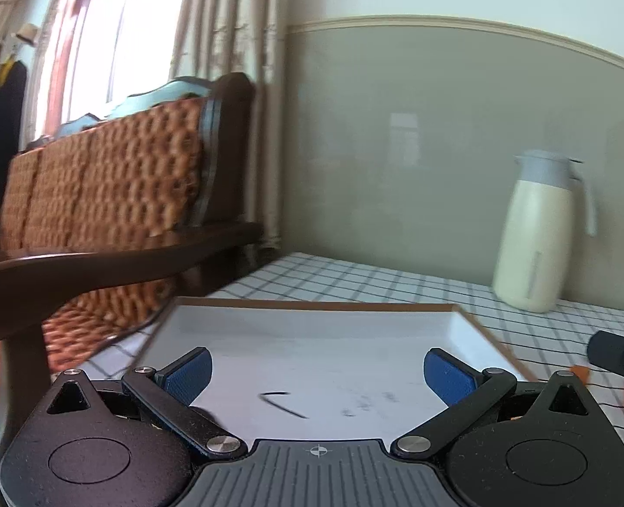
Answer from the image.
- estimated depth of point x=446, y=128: 57.7 cm
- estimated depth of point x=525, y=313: 44.6 cm
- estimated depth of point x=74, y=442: 4.7 cm
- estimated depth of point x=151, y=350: 24.9 cm
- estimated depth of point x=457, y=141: 57.3 cm
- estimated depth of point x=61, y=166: 82.8 cm
